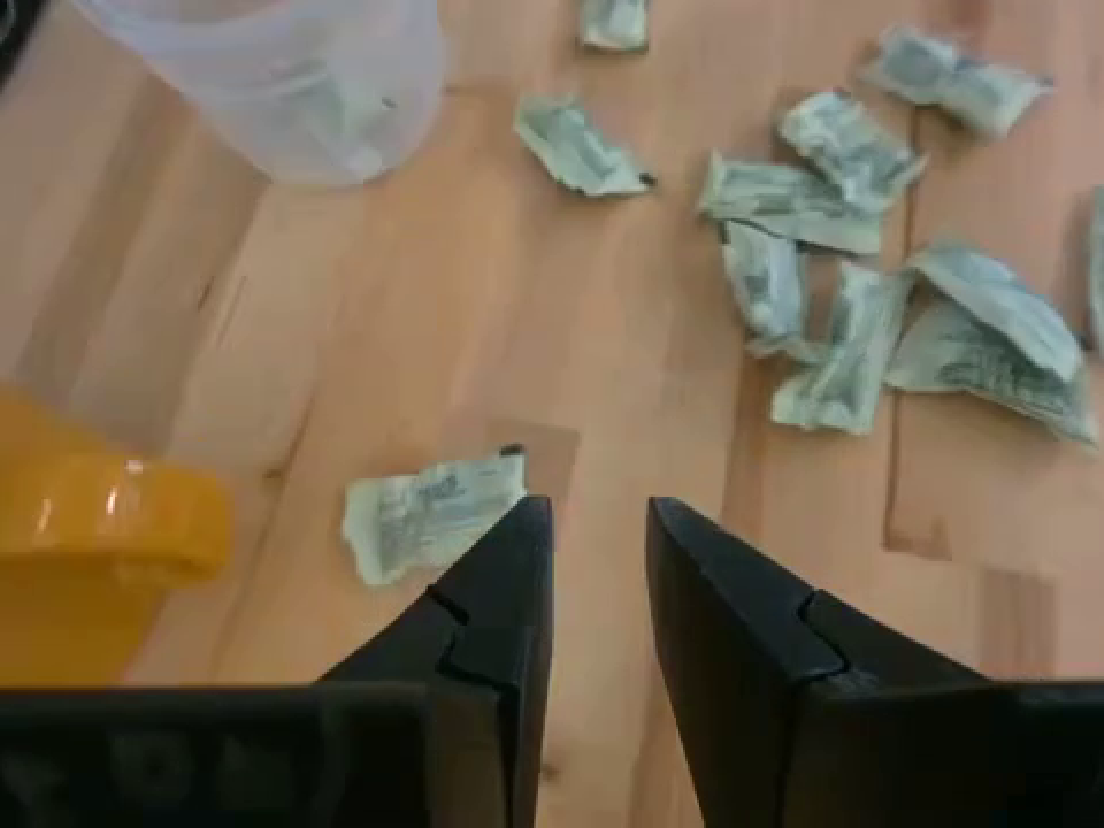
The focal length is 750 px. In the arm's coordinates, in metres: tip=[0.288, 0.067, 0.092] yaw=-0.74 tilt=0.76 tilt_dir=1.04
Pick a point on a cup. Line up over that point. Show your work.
Cup: pixel (8, 539)
Going straight down, the gripper lands at: (652, 616)
Gap right in the image: about -0.128 m
Gap up in the image: about 0.009 m
Image right, in the arm's axes = (cos(yaw), sin(yaw)) = (cos(-0.74), sin(-0.74)) = (0.738, -0.674)
Image up, in the arm's axes = (-sin(yaw), cos(yaw)) = (0.674, 0.738)
Move = gap right * image right + gap up * image up = -0.128 * (0.738, -0.674) + 0.009 * (0.674, 0.738) = (-0.088, 0.093) m
New position = tip + move = (0.288, 0.067) + (-0.088, 0.093) = (0.200, 0.160) m
Length of the move = sqrt((-0.088)^2 + 0.093^2) = 0.128 m
Lined up to begin with (within 0.02 m)? 0.128 >= 0.02, so no
